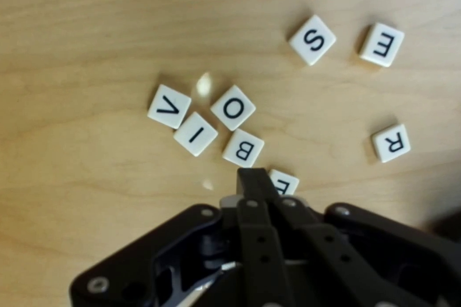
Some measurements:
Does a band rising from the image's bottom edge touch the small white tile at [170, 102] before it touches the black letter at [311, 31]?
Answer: yes
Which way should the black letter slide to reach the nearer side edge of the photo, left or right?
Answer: right
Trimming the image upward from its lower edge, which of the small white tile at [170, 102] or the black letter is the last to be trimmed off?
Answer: the black letter
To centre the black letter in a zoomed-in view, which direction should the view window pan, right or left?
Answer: right
